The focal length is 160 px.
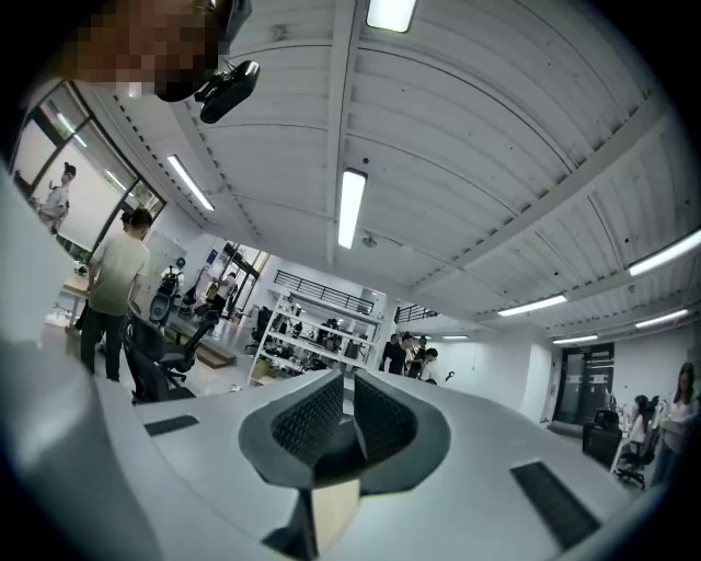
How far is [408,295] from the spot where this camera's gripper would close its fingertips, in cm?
392.8

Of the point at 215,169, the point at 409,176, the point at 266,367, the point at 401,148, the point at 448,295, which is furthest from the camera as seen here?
the point at 448,295

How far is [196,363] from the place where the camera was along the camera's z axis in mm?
2251

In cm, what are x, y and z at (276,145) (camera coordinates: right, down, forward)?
(-75.8, -156.5, 144.9)

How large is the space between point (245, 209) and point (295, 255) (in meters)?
1.503

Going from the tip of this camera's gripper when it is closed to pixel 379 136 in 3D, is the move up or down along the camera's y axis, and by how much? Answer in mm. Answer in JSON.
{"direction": "up", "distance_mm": 1357}

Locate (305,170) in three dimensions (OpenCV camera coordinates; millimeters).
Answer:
(-473, -1377, 1725)

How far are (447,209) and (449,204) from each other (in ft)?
0.273

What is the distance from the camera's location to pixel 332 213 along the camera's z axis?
6.568 feet

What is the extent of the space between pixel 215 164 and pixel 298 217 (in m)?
1.607

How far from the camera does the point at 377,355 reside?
9.743ft

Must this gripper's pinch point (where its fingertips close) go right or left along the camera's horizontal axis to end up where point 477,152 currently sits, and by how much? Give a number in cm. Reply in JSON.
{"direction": "right", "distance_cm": 110.6}

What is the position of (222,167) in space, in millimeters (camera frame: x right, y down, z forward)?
(-1837, -1793, 1858)

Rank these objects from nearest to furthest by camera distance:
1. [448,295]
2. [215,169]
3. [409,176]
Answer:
[409,176]
[215,169]
[448,295]

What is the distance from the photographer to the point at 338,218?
85.55 inches

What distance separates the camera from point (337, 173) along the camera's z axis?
1459mm

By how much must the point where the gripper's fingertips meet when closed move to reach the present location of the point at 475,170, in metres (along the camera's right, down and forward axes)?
(1.180, -1.087, 0.977)

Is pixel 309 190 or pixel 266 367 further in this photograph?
pixel 266 367

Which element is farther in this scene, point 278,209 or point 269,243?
point 269,243

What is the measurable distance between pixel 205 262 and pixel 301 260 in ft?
11.664

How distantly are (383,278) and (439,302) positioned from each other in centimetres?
154.0

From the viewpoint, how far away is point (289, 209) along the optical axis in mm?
2529

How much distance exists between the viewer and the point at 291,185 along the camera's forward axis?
200.8cm

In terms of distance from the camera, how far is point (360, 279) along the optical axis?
3807mm

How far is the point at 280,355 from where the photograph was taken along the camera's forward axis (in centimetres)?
284.5

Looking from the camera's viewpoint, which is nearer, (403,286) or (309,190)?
(309,190)

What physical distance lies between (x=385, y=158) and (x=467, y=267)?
1798 mm
